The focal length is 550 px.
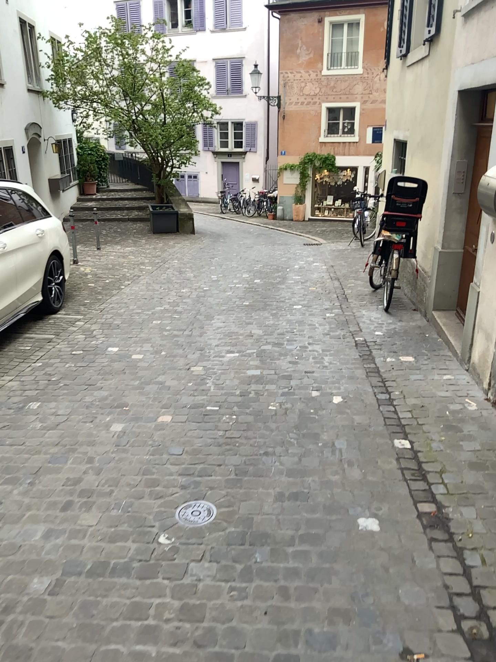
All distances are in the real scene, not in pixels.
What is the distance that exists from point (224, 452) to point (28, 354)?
246cm

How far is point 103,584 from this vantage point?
2.07 m

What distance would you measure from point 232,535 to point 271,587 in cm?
35

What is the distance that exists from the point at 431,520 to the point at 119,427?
1.87m

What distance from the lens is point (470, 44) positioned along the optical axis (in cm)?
430

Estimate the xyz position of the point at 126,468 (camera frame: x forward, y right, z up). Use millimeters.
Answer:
(2891, -635, -760)

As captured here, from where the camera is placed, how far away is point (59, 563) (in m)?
2.19

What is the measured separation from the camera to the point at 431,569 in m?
2.10

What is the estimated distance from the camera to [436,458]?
115 inches

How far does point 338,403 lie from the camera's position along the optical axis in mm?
3604

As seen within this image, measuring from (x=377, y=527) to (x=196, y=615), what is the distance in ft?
2.85

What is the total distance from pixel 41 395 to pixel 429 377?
9.09ft

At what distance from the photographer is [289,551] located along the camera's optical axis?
7.32 ft

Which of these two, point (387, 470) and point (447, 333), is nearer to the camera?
point (387, 470)

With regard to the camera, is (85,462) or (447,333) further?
(447,333)

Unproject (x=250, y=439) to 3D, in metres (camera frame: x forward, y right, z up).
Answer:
(3.16, 0.02, -0.67)

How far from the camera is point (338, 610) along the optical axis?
1.91m

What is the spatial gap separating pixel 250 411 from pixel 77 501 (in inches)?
50.0

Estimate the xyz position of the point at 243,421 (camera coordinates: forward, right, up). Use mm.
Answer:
(3385, -25, -603)

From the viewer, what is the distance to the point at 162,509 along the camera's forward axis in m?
2.53
